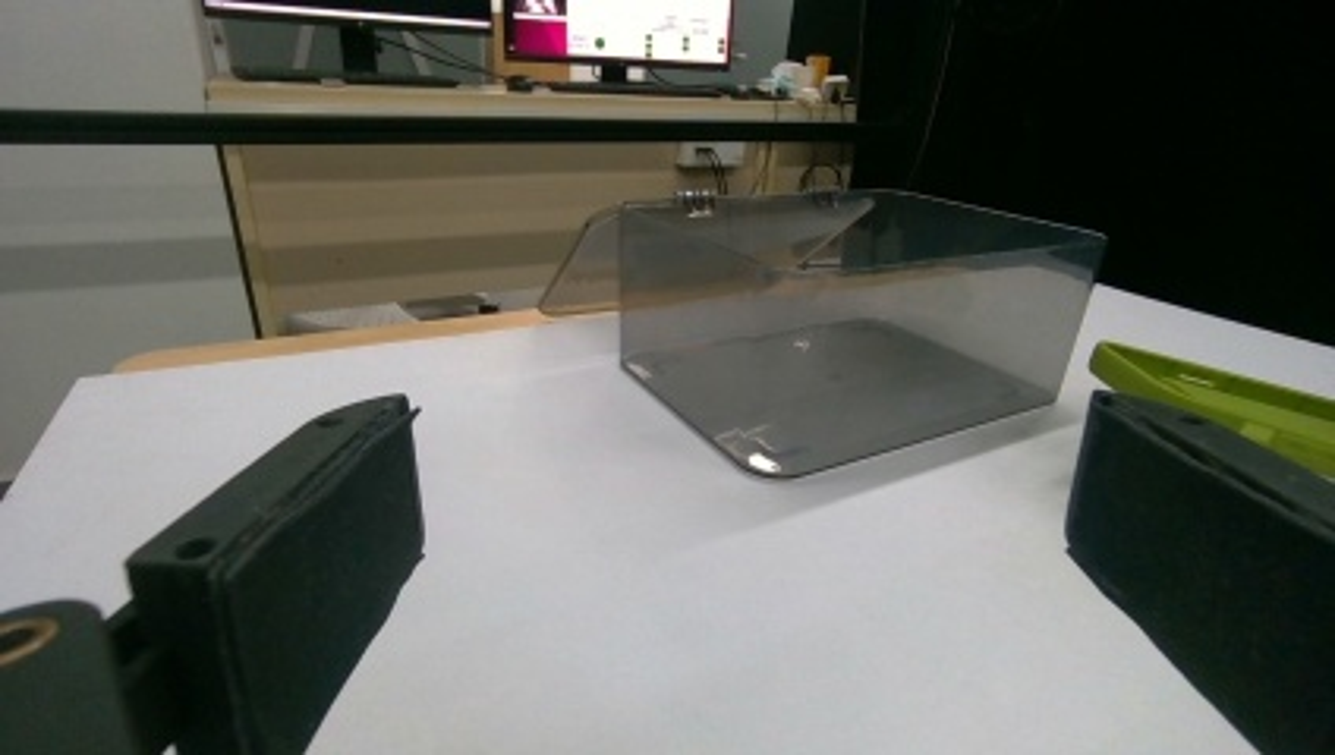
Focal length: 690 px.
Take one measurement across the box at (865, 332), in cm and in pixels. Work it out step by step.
Actual size ≈ 25.6 cm
Opposite edges: (623, 340), (1079, 325)
Size in the image = √((1079 − 623)² + (340 − 325)²) = 456 px
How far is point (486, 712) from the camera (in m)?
0.194
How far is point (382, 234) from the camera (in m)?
1.397
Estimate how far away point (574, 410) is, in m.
0.371
